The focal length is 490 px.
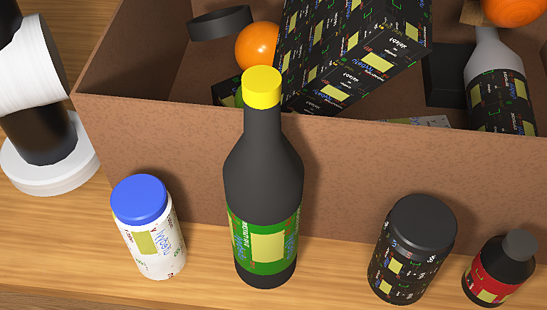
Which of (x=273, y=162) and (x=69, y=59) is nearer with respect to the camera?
(x=273, y=162)

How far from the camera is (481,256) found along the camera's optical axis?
0.53 m

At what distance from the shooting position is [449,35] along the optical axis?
2.716 feet

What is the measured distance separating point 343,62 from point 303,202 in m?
0.18

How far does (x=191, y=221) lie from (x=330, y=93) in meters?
0.26

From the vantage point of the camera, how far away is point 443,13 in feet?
2.61

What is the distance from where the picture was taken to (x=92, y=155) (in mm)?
658

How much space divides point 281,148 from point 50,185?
374 millimetres

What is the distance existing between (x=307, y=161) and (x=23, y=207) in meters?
0.40

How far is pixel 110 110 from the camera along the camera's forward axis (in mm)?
475

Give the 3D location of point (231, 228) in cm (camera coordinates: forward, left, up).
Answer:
(50.1, 4.3, -7.5)

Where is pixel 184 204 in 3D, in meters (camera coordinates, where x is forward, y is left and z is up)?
(0.598, 0.110, -0.061)

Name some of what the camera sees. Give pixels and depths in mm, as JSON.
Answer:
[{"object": "bottle", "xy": [263, 186], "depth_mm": 420}, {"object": "jar", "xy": [149, 225], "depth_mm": 485}]

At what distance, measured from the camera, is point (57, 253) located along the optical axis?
603mm

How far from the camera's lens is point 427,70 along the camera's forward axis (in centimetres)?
76.4

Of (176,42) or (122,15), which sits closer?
(122,15)

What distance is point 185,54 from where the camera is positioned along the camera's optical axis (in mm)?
828
